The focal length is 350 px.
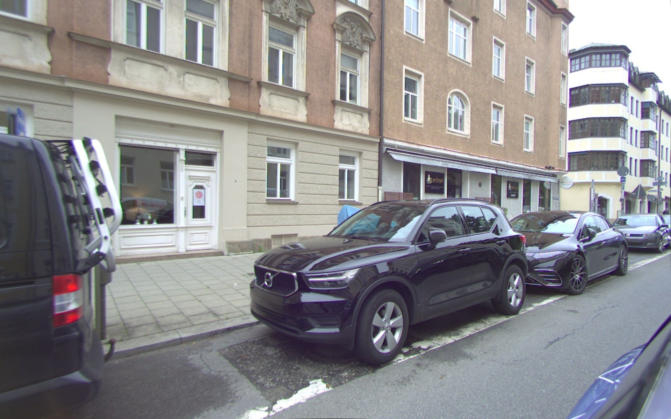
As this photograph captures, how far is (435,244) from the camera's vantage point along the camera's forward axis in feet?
13.1

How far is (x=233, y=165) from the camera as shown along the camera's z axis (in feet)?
31.1

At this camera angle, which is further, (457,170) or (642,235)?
(457,170)

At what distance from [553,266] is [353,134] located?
7.50 m

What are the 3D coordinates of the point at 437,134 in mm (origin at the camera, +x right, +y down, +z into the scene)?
(4642, -3008, 15172)

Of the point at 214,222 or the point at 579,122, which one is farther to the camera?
the point at 579,122

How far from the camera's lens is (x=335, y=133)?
11.6 metres

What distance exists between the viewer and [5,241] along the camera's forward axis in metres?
1.84

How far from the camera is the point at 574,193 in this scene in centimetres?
3552

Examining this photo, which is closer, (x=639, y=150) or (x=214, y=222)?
(x=214, y=222)

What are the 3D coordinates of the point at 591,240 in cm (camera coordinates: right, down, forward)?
(508, 66, 675)

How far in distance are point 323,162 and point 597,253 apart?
7475 millimetres

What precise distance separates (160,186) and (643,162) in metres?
49.4

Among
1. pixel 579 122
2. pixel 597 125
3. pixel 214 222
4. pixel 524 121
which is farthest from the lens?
pixel 579 122

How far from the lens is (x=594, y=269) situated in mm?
6757

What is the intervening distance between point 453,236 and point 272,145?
7.35 m

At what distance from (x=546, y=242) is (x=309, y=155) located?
6924mm

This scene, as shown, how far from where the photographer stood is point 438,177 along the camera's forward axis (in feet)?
49.7

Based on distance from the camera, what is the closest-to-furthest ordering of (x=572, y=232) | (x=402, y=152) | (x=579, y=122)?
(x=572, y=232), (x=402, y=152), (x=579, y=122)

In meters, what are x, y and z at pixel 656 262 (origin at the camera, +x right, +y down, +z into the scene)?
(9.41, 1.58, 10.04)

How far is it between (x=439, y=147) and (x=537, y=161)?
10.2 meters

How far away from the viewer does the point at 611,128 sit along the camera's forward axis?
33915 millimetres

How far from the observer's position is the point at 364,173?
12.5m
